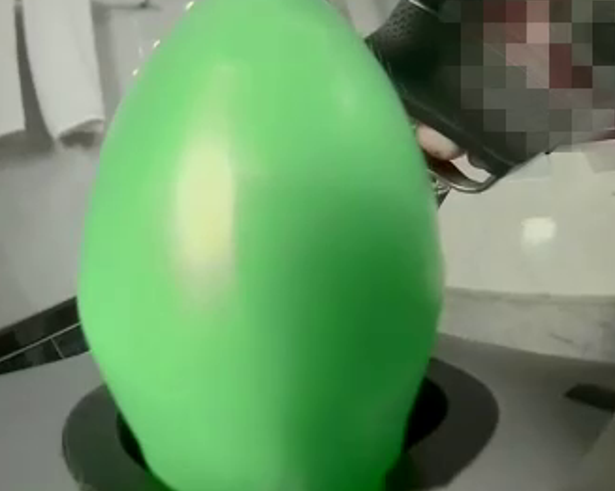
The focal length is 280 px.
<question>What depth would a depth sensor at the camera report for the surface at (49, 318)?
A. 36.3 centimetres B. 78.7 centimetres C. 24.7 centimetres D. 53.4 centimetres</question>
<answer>D</answer>
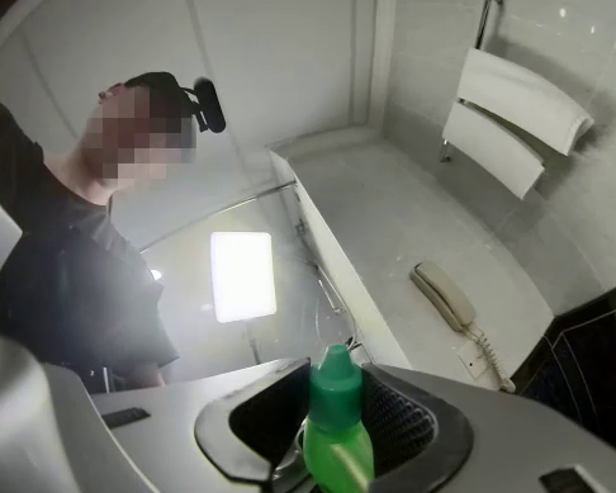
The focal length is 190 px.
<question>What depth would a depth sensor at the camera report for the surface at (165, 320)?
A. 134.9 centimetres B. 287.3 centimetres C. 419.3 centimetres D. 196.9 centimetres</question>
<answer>A</answer>
